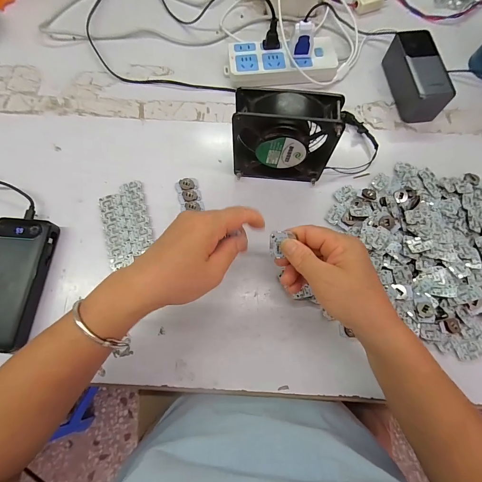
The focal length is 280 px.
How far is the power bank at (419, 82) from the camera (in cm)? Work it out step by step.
Opposite edges: (399, 32), (431, 121)
Actual size ≈ 14.4 cm
Size in pixels = √((431 - 399)² + (121 - 32)²) = 95 px
Distance = focal length · actual size / size in pixels = 280 · 14.4 / 95 = 42.4 cm
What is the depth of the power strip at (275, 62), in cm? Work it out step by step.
Opposite edges: (224, 67), (337, 59)
Actual size ≈ 18.0 cm
Size in pixels = √((337 - 224)² + (67 - 59)²) = 113 px
Distance = focal length · actual size / size in pixels = 280 · 18.0 / 113 = 44.6 cm
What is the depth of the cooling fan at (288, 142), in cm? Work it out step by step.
Opposite edges: (232, 127), (345, 127)
Actual size ≈ 14.2 cm
Size in pixels = 345 - 232 = 113 px
Distance = focal length · actual size / size in pixels = 280 · 14.2 / 113 = 35.2 cm
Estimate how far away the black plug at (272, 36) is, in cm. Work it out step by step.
Opposite edges: (272, 18), (275, 49)
Actual size ≈ 4.8 cm
Size in pixels = √((275 - 272)² + (49 - 18)²) = 31 px
Distance = focal length · actual size / size in pixels = 280 · 4.8 / 31 = 43.4 cm
